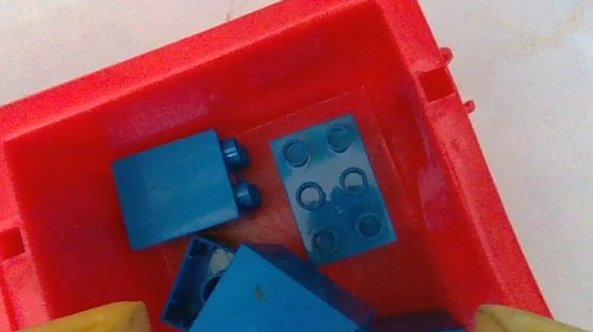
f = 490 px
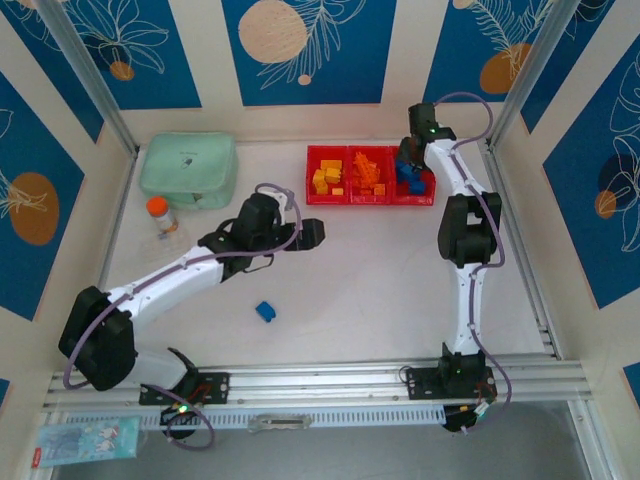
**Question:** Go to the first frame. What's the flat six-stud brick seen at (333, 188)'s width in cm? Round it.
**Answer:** 3cm

